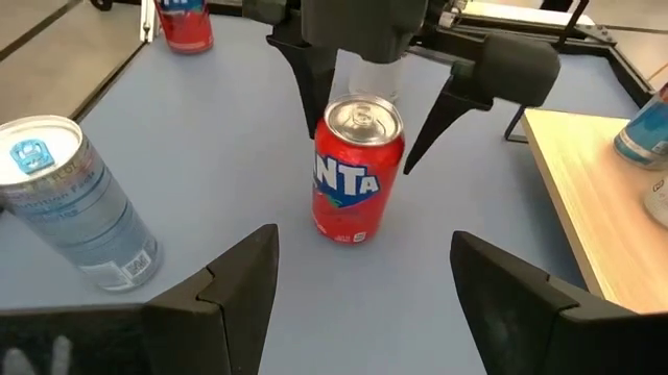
**The gripper needs to line up with the blue-and-silver can at <641, 141>; what side-to-side move does that take? Answer in inches. A rough figure will do.**
11 in to the right

**gripper pushed 4 in where it points... still short of the silver can at <61, 193>? Reply YES or NO.**
NO

**side-to-side offset of the silver can at <61, 193> from fingertips
Answer in inches. A rough figure will do.**
6 in to the left

